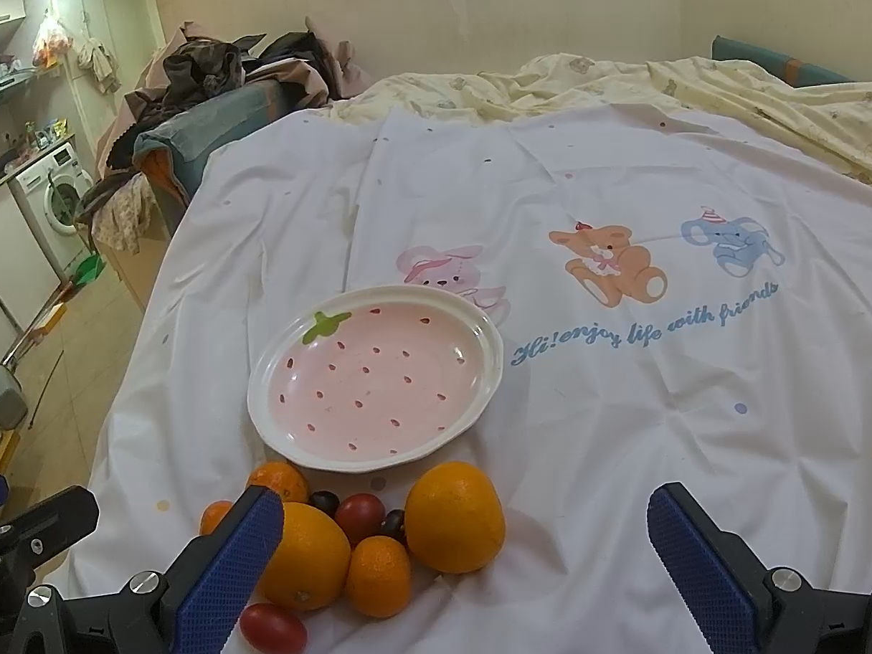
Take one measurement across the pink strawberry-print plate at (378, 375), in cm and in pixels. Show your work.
True size ≈ 19.7 cm
Edge pixels: (249, 409), (502, 346)
Size in the image = √((502 - 249)² + (409 - 346)²) = 261 px
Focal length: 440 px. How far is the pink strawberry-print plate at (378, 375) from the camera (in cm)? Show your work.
Depth = focal length · true size / size in the image = 440 · 19.7 / 261 = 33.2 cm
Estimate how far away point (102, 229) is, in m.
0.65
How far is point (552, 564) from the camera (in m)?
0.22
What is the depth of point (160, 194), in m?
0.49
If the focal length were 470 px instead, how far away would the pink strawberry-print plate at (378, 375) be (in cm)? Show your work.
Depth = focal length · true size / size in the image = 470 · 19.7 / 261 = 35.5 cm
